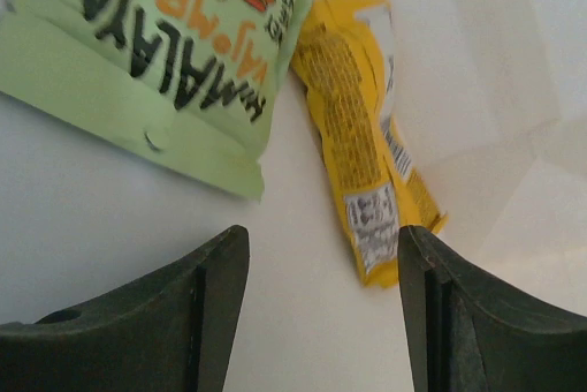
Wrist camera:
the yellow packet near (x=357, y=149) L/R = Right
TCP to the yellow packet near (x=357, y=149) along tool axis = 4.4 cm
